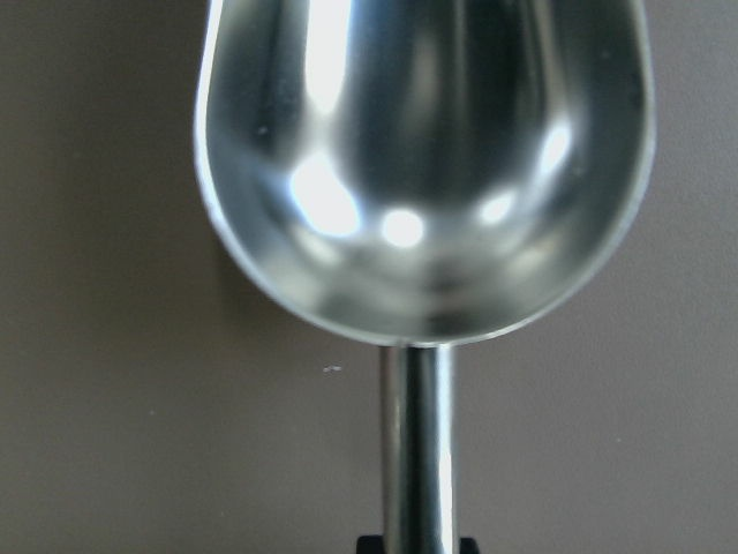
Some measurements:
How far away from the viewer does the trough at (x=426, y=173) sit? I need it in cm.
12.6 centimetres
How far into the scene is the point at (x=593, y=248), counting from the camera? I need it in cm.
11.7 centimetres
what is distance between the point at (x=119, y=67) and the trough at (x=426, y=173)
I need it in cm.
9.2 centimetres
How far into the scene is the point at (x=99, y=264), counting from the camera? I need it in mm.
159 millimetres
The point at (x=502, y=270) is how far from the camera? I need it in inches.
4.6 inches
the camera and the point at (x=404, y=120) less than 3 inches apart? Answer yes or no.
no
